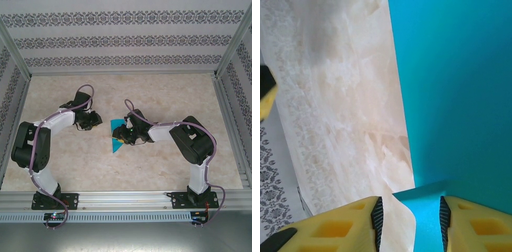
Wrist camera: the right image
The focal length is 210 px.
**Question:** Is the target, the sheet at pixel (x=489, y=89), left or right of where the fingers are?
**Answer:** Pretty sure it's right.

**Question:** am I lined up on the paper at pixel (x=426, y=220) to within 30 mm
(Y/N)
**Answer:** Y

